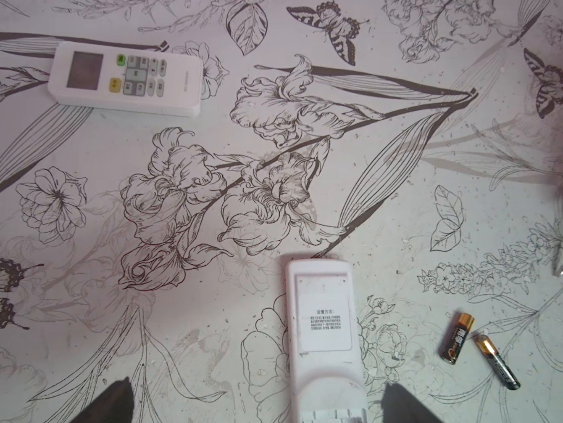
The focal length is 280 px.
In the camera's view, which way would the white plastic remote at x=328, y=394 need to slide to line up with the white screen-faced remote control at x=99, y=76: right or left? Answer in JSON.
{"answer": "left"}
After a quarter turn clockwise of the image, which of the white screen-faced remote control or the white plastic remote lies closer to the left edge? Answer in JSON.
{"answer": "the white plastic remote"}
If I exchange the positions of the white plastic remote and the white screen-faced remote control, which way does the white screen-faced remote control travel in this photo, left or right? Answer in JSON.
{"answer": "right"}
